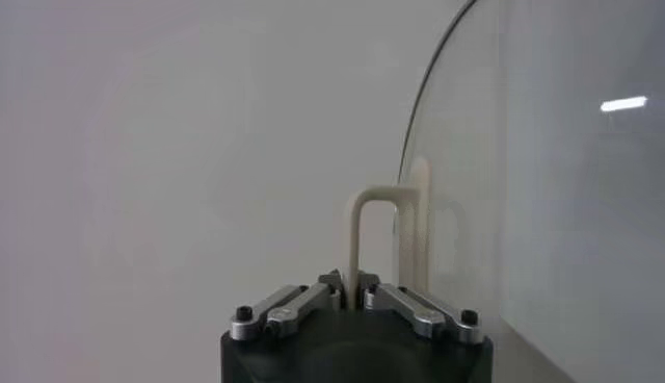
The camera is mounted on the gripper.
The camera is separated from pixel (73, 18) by 56.4 cm.
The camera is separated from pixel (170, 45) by 56.6 cm.
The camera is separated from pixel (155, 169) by 57.4 cm.
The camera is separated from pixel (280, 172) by 56.8 cm.
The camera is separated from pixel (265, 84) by 56.4 cm.
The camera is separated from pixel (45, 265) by 57.8 cm.
